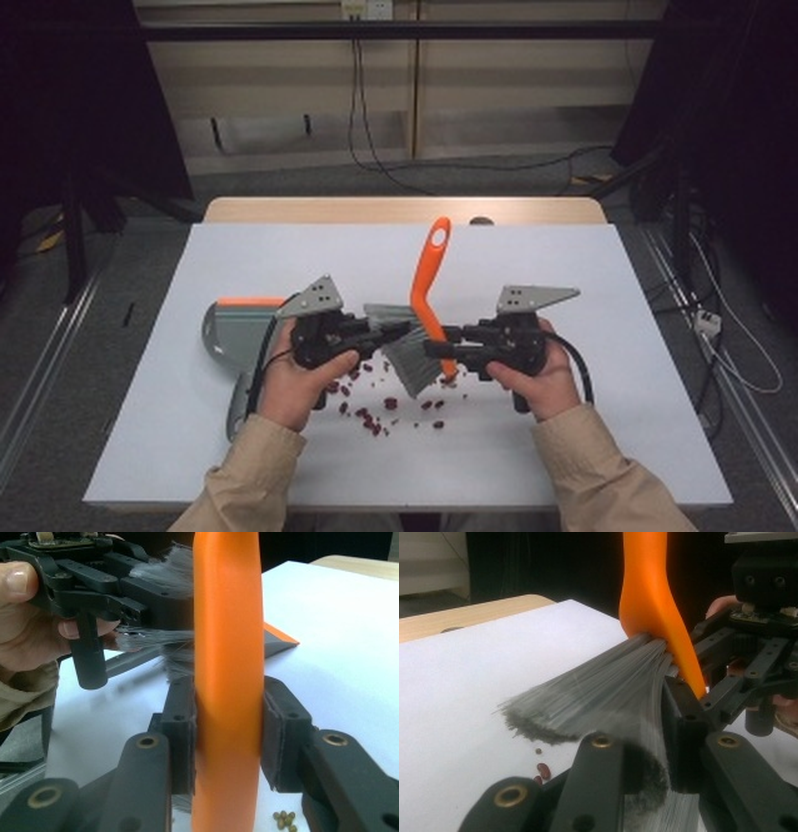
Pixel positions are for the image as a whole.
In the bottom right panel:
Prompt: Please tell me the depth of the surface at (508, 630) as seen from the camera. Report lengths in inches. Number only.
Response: 16.7

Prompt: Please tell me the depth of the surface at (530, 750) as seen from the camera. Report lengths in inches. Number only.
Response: 9.8

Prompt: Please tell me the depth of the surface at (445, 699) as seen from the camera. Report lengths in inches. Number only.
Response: 11.1

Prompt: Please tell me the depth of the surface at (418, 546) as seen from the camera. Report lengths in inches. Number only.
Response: 50.0

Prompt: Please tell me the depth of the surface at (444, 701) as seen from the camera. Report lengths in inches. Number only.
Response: 11.0

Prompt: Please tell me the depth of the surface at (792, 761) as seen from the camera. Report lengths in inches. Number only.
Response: 12.0

